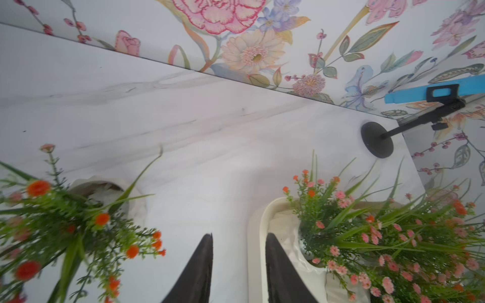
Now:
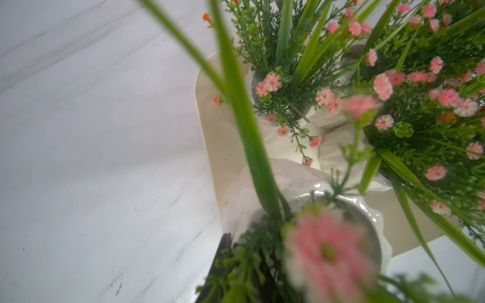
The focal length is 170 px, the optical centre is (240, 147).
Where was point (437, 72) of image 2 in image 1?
[418, 274]
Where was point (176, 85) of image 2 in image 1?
[230, 195]
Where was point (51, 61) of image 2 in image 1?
[146, 154]
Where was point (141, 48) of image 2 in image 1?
[212, 160]
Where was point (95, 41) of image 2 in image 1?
[181, 147]
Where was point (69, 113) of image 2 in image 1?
[146, 200]
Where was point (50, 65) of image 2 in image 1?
[145, 157]
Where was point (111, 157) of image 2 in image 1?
[166, 248]
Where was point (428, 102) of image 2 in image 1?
[414, 294]
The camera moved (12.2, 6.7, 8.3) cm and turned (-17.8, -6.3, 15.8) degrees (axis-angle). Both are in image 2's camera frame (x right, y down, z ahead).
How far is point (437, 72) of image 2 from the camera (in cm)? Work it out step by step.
Same point in image 1: (418, 274)
Lens distortion: small, but non-square pixels can throw off triangulation
Depth by eye: about 13.1 cm
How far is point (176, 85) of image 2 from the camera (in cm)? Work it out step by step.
Same point in image 1: (230, 195)
Lens distortion: small
With the camera's turn undone = (230, 195) rotated by (17.8, 6.3, -15.8) degrees = (255, 140)
Parallax in x = 255 - 176 = 79 px
Pixels from centre = 255 - 240 = 15 px
Depth = (focal length * move right - pixels from centre * move ahead) / parallax = (170 * 12.2 - 15 * 8.3) / 79 = (2074 - 124.5) / 79 = 1949.5 / 79 = 24.7 cm
